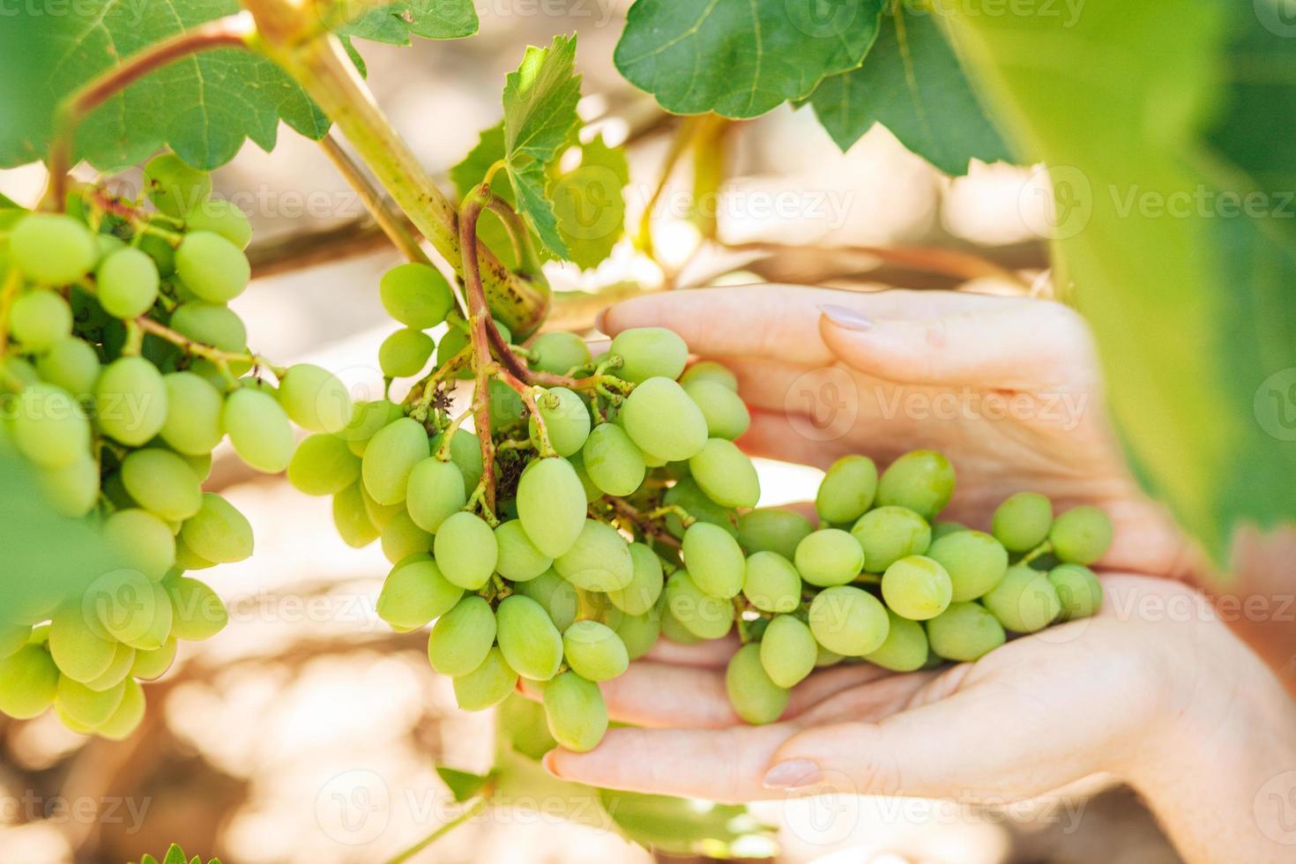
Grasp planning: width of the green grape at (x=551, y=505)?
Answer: Around 17 millimeters, I'd say.
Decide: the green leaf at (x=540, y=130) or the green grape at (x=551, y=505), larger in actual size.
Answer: I'd go with the green leaf.
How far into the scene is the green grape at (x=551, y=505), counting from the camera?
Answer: The green grape at (x=551, y=505) sits about 328 millimeters away.
